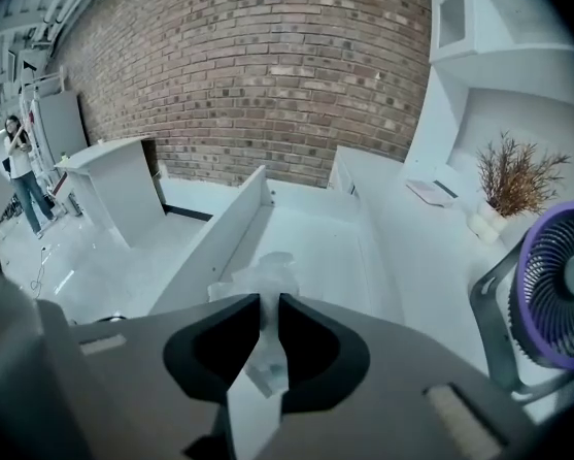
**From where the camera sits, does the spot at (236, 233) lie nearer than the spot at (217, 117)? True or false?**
True.

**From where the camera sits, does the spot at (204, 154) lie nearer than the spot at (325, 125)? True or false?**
False.

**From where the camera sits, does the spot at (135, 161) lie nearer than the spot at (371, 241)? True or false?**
False.

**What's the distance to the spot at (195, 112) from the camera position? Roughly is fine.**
29 inches from the camera.

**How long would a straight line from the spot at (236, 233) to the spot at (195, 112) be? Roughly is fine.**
Around 39 inches, point to point.

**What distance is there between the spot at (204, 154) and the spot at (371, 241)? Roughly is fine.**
About 44 inches apart.

